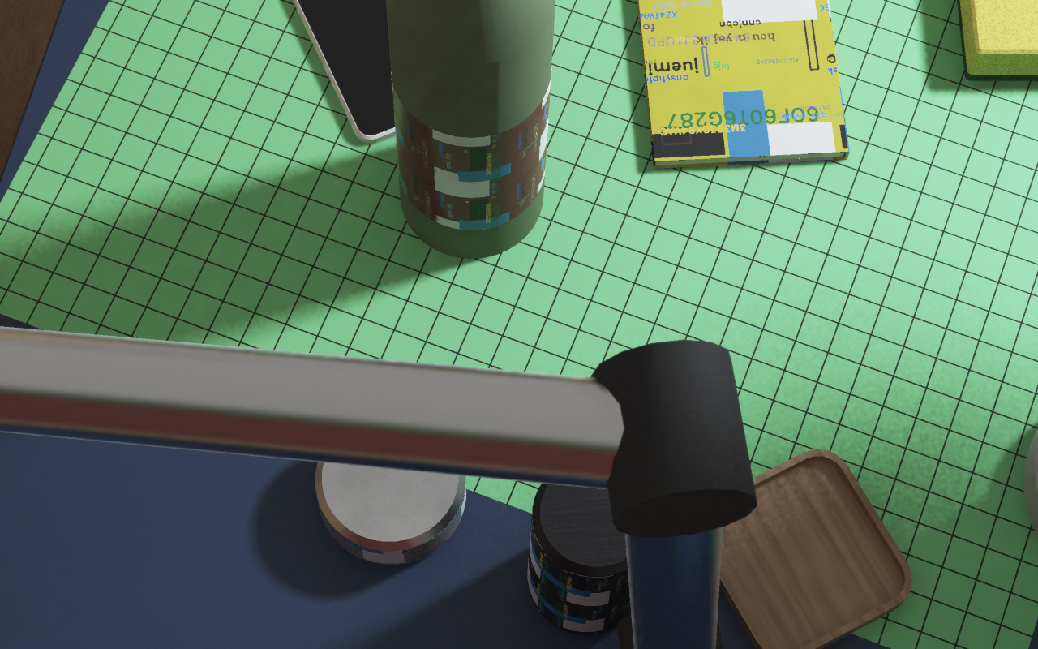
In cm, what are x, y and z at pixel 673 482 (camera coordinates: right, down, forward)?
(5.4, 5.5, 77.6)

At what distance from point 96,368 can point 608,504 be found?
1.259 ft

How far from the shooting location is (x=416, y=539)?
4.024ft

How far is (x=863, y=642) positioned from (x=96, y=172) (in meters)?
0.538

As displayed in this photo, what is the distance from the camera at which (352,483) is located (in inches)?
48.71

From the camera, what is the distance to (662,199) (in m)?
1.350

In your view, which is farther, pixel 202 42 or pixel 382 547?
pixel 202 42

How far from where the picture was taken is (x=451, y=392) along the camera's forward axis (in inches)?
31.75

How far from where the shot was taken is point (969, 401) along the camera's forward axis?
1301 mm

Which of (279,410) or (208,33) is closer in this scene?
(279,410)

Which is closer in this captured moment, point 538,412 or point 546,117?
point 538,412

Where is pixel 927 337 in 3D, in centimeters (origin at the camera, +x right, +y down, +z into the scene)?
(24.4, 0.7, 131.7)

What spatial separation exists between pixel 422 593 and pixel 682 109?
1.128ft

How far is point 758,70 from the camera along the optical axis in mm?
1374

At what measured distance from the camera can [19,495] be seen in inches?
49.93

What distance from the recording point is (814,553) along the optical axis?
1259 millimetres

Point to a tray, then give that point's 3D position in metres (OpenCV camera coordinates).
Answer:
[810, 557], at (0.166, 0.133, 1.258)

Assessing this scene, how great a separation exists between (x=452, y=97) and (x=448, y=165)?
7.8 cm
